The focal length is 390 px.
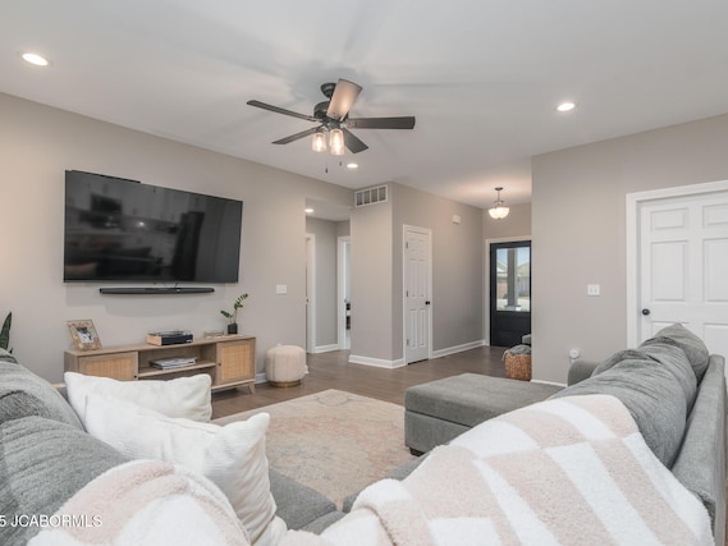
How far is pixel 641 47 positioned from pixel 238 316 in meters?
4.19

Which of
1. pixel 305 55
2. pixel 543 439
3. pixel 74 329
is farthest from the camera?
pixel 74 329

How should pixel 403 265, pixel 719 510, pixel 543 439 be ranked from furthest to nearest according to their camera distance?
pixel 403 265 > pixel 719 510 > pixel 543 439

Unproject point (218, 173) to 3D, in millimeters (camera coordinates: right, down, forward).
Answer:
(-1596, -1092, 4324)

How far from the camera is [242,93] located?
303 centimetres

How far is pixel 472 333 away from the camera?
23.6 feet

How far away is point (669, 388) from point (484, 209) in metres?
6.69

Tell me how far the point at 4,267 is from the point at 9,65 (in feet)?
4.77

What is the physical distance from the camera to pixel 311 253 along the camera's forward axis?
6.87 metres

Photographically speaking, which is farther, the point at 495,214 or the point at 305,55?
the point at 495,214

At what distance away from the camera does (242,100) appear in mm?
3145

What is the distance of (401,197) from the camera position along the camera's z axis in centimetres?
567

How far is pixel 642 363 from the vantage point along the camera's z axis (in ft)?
4.01

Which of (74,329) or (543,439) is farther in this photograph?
(74,329)

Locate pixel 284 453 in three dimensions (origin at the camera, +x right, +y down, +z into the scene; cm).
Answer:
(-53, 122, 266)

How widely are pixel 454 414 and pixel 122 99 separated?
341cm

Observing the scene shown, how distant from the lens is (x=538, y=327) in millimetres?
4356

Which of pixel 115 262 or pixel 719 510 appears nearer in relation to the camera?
pixel 719 510

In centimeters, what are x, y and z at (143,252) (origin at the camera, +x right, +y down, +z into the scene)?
(-204, -19, 367)

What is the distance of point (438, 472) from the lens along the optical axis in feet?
1.83

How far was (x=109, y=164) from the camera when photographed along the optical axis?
358 cm

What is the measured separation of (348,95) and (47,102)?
258cm

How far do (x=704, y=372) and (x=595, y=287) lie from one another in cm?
253
